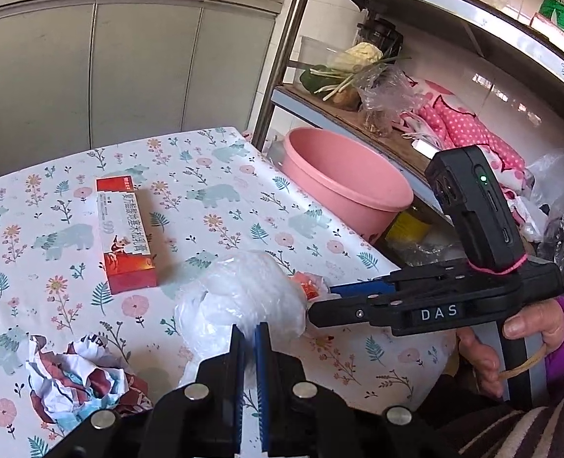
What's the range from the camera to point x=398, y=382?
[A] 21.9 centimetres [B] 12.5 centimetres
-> [A] 21.9 centimetres
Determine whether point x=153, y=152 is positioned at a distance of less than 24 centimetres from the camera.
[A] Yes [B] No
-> [B] No
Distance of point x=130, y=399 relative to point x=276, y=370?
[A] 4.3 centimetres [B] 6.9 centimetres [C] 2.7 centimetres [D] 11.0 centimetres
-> [D] 11.0 centimetres
